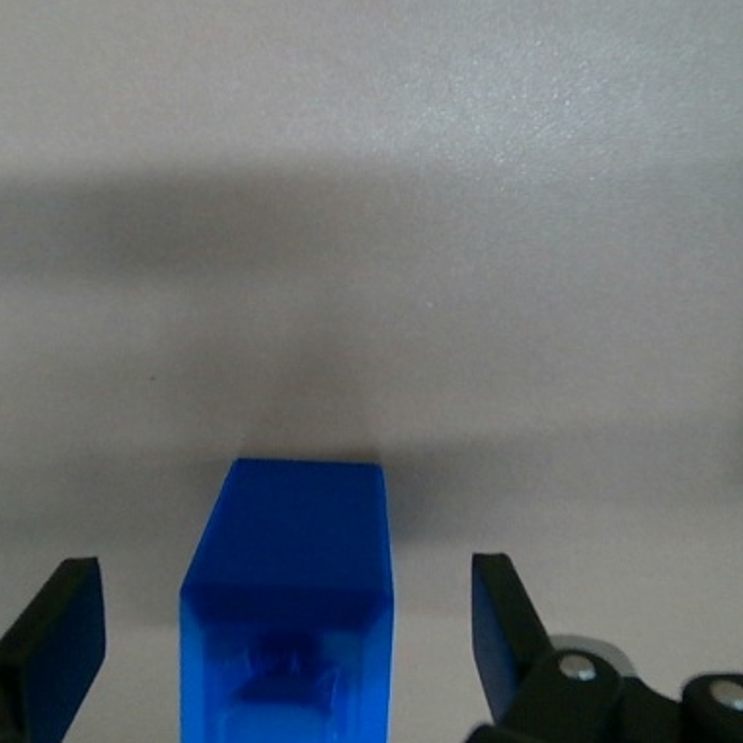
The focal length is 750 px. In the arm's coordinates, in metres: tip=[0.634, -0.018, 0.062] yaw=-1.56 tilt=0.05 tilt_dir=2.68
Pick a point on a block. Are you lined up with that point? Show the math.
Block: at (291, 623)
Going straight down, the gripper lands at: (314, 441)
Error right in the picture ≈ 0.000 m
Error up in the picture ≈ -0.012 m
Picture right, in the arm's axes = (cos(yaw), sin(yaw)) = (cos(-1.56), sin(-1.56)) = (0.011, -1.000)
Picture up, in the arm's axes = (-sin(yaw), cos(yaw)) = (1.000, 0.011)
Move = error right × picture right + error up × picture up = 0.000 × (0.011, -1.000) + (-0.012) × (1.000, 0.011) = (-0.012, 0.000) m
Target = tip + move = (0.634, -0.018) + (-0.012, 0.000) = (0.622, -0.018) m
Length of the move = √((-0.012)² + 0.000²) = 0.012 m
Lined up (within 0.02 m)? 0.012 < 0.02, so yes
